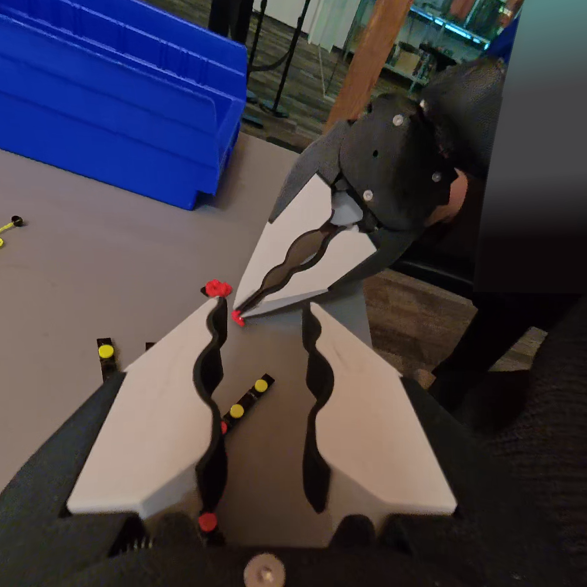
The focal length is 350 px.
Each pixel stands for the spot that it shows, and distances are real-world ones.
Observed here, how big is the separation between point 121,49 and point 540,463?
1.798 feet

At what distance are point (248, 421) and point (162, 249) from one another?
16.4 centimetres

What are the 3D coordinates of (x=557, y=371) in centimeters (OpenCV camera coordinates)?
(16.3, 5.2, 22.5)

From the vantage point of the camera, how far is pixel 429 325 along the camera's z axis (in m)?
1.651

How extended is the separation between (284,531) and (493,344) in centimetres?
35.4

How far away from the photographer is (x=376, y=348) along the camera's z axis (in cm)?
140.2

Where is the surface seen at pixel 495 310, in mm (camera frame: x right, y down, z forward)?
(217, 24, 396)

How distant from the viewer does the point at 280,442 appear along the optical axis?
20.1 centimetres

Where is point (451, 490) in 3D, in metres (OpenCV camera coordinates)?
(0.030, 0.038, 0.063)

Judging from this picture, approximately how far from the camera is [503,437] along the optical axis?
0.210 metres

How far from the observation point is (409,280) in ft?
6.202

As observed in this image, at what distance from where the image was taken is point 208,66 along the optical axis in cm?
44.1

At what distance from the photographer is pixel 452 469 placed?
0.068 m

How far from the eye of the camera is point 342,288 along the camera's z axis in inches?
13.52

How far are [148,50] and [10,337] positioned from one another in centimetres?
38.3

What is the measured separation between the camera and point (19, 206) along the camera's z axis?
0.267 m
